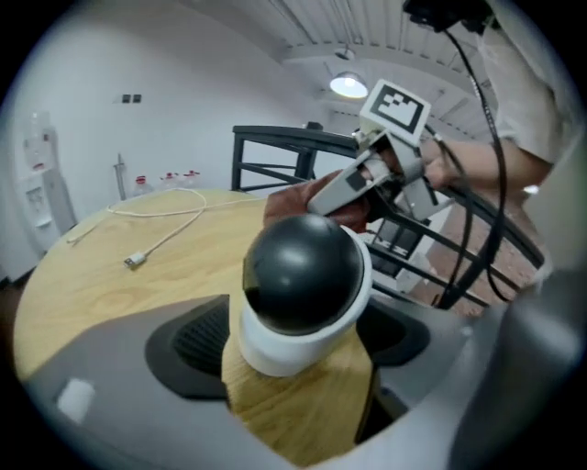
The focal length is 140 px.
Q1. What's the camera depth reading for the spot at x=215, y=244, in mm?
A1. 203 mm, roughly.

Q2. How far away from the viewer does the spot at x=404, y=137 sit, in mm?
A2. About 94 mm from the camera.

Q3. Compute the norm of the vector from the spot at x=215, y=244 to the spot at x=404, y=137. Use mm.
A3. roughly 276 mm

